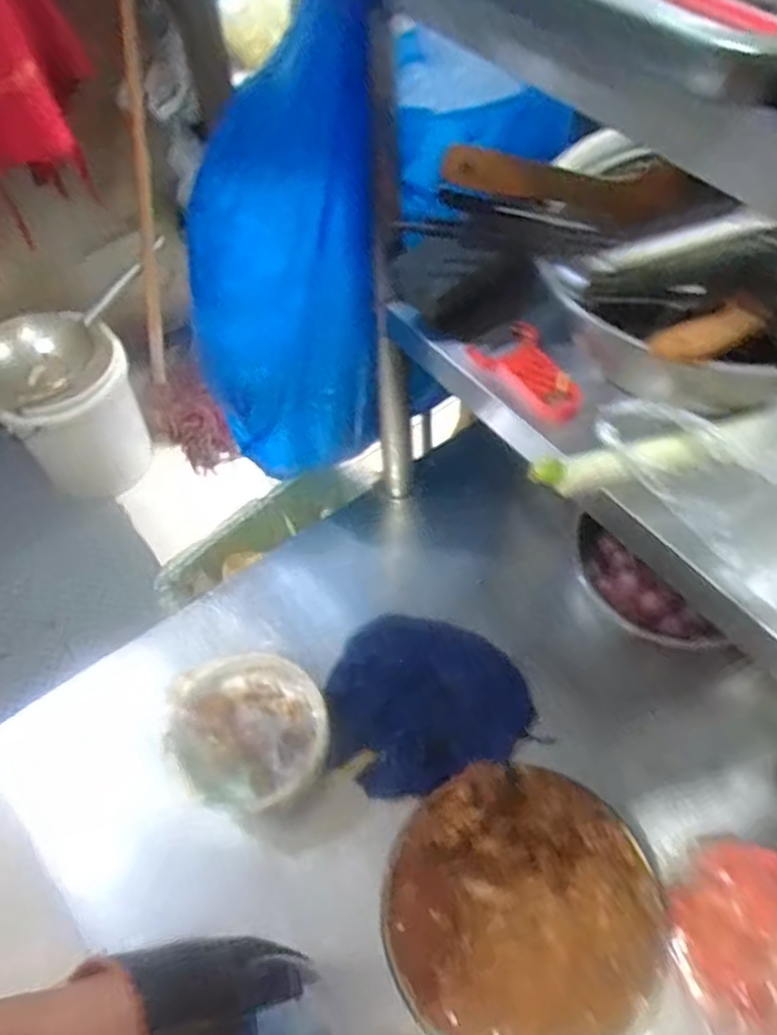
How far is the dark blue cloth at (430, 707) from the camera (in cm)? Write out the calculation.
Opposite edges: (327, 711), (537, 711)
Real span ≈ 21.6 cm
Span in pixels = 537 - 327 = 210 px
Focal length ≈ 740 px
Depth = focal length × real span / span in pixels = 740 × 21.6 / 210 = 76.1 cm
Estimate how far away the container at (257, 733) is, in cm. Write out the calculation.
Opposite edges: (164, 736), (330, 736)
Real span ≈ 16.4 cm
Span in pixels = 330 - 164 = 166 px
Depth = focal length × real span / span in pixels = 740 × 16.4 / 166 = 73.1 cm
